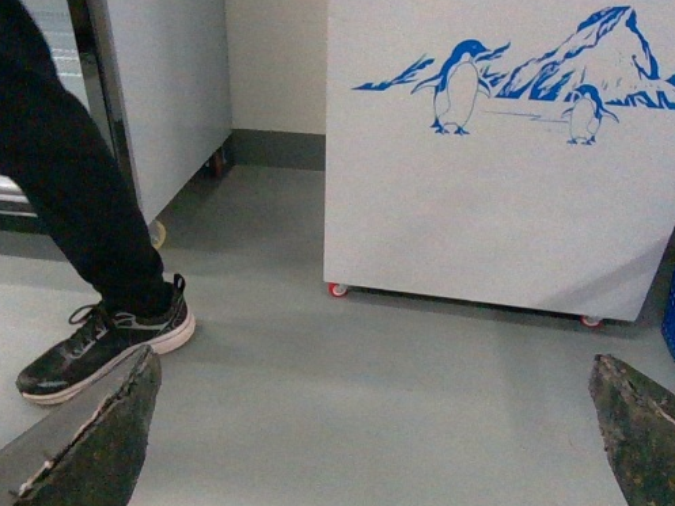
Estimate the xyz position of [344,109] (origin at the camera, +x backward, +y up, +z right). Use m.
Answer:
(-0.784, 0.207, 0.010)

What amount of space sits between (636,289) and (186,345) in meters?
0.724

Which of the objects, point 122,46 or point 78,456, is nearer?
point 78,456

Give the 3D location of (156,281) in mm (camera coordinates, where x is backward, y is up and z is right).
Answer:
(-840, -45, -282)

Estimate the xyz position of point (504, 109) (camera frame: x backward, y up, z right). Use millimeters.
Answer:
(-735, 194, 225)

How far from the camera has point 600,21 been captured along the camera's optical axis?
658 mm

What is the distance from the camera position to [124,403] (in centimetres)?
8.3

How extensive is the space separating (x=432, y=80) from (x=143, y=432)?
0.715 meters

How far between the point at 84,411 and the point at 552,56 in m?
0.737

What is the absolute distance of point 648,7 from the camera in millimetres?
642

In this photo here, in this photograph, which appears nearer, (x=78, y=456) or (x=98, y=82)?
(x=78, y=456)

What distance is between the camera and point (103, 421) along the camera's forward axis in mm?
77

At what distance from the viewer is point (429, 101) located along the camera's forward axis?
751mm

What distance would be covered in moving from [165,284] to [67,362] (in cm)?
19.5

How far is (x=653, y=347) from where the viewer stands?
89.2cm

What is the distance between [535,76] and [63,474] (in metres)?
0.747

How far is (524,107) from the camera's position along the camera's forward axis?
729 millimetres

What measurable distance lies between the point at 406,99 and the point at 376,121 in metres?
0.053

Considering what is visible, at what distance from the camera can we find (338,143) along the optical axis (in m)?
0.811

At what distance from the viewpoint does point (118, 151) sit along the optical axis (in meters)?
0.905
